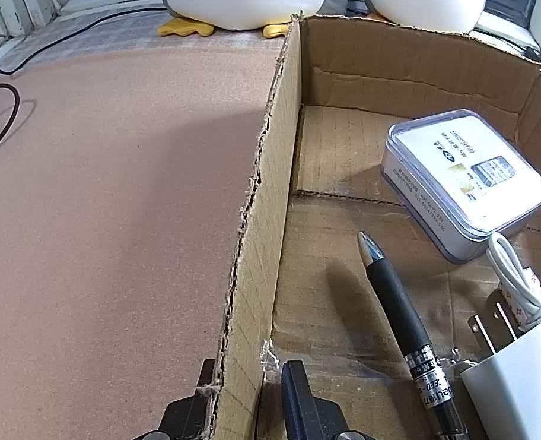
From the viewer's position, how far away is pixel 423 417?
11.3 cm

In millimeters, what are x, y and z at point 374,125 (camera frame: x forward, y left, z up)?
(211, -63, 58)

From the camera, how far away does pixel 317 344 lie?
133 mm

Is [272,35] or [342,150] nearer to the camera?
[342,150]

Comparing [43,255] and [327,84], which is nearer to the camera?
[43,255]

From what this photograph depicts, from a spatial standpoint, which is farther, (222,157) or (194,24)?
(194,24)

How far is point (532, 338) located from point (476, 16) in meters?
0.329

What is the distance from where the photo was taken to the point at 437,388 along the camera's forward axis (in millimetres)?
108

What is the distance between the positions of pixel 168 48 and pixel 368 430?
0.319m

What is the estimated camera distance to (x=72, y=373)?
12.6cm

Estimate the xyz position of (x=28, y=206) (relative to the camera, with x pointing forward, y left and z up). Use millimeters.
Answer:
(184, 144, 13)

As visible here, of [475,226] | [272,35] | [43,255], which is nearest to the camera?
[475,226]

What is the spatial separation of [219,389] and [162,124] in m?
0.191

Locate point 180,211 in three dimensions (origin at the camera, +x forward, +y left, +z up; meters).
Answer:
(0.178, 0.045, 0.005)

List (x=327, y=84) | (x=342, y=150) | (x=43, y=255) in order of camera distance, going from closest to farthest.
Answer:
(x=43, y=255) → (x=342, y=150) → (x=327, y=84)

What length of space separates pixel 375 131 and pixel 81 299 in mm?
182

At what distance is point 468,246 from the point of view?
141 millimetres

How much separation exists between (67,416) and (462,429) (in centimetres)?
15.2

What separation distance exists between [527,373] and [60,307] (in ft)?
0.638

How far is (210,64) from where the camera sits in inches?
10.64

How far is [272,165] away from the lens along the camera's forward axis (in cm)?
12.6

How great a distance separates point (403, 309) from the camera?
12.5 cm

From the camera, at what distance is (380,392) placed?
120mm
